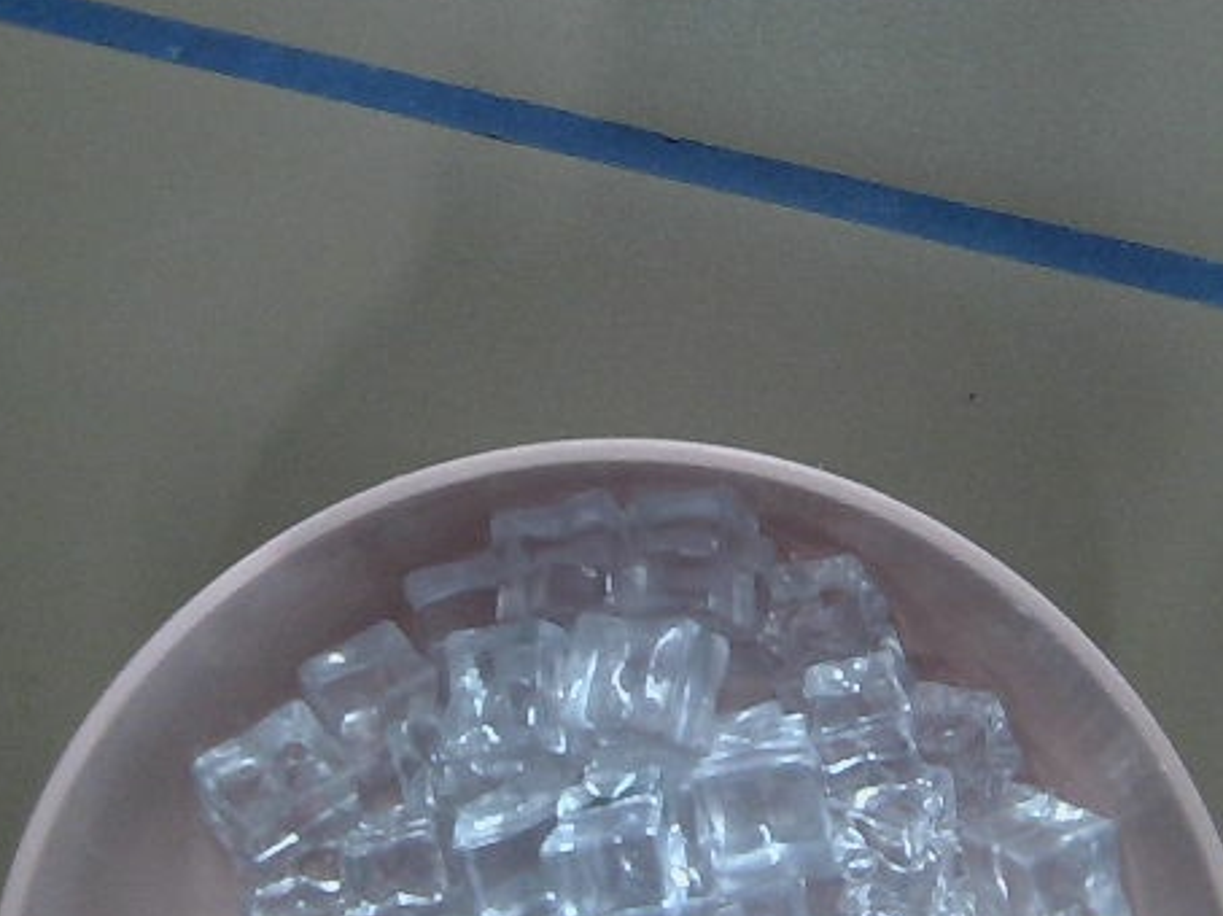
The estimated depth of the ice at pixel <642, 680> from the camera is 22.8 centimeters.
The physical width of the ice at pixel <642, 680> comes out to 2.8 centimeters.
